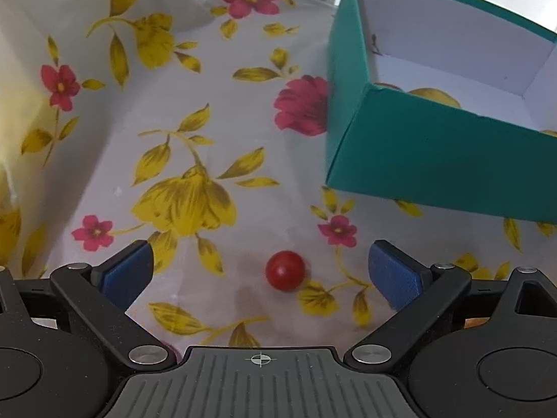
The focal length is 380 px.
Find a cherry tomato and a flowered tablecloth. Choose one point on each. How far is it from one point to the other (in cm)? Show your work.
Cherry tomato: at (285, 271), depth ≈ 23.2 cm
Flowered tablecloth: at (177, 123), depth ≈ 32.3 cm
Offset across the image ≈ 13.3 cm
Depth offset = 32.3 − 23.2 = 9.1 cm
Total distance = √(offset across the image² + depth offset²) = √(13.3² + 9.1²) = 16.1 cm
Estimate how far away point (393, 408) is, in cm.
4.6
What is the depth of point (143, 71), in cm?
34.8
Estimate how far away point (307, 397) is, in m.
0.050
